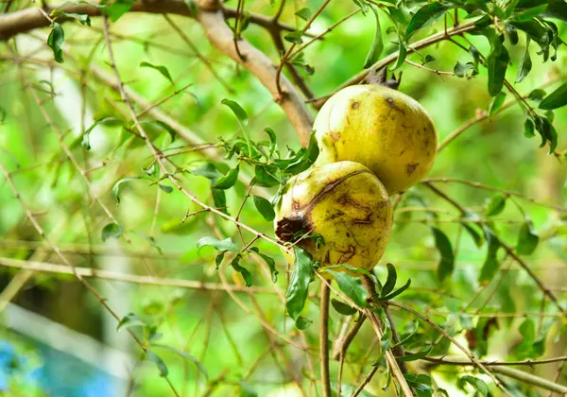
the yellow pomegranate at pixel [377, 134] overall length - 3 inches
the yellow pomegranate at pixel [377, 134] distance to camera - 26 inches
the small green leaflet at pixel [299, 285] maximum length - 2 inches
